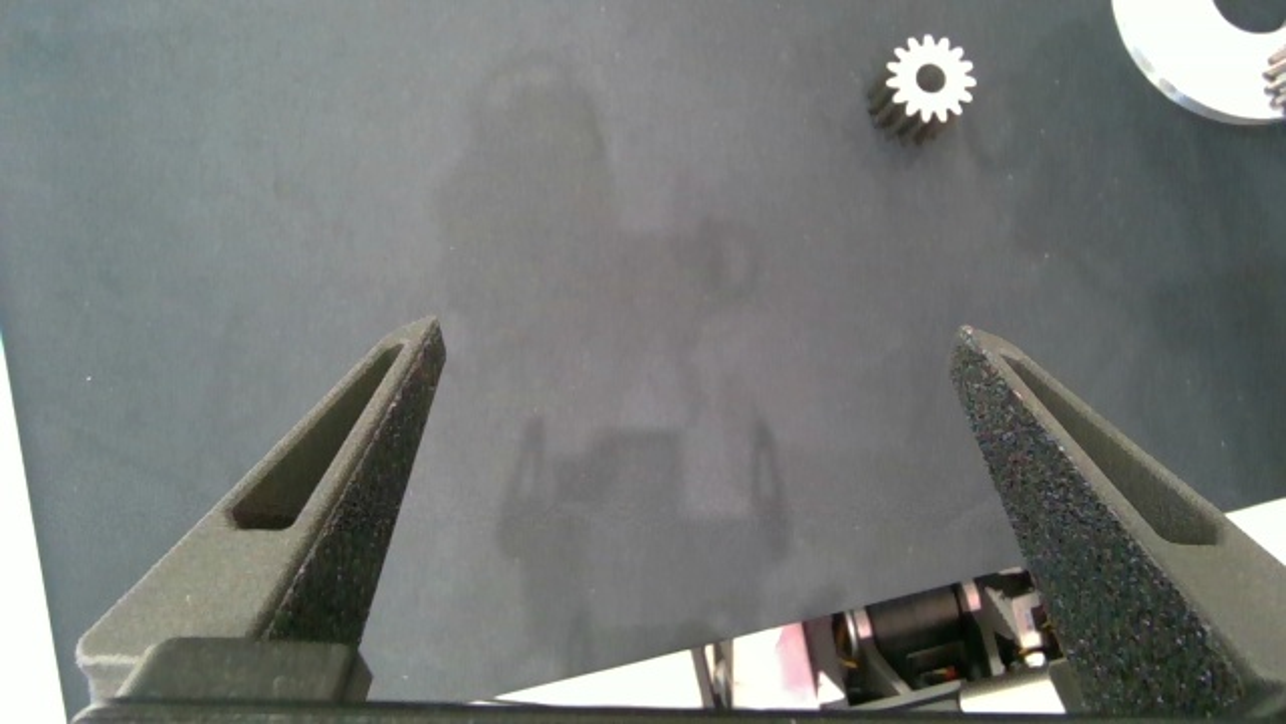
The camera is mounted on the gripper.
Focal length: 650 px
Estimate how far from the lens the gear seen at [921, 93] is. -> Somewhere near 0.305 meters.
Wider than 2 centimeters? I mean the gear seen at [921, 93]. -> yep
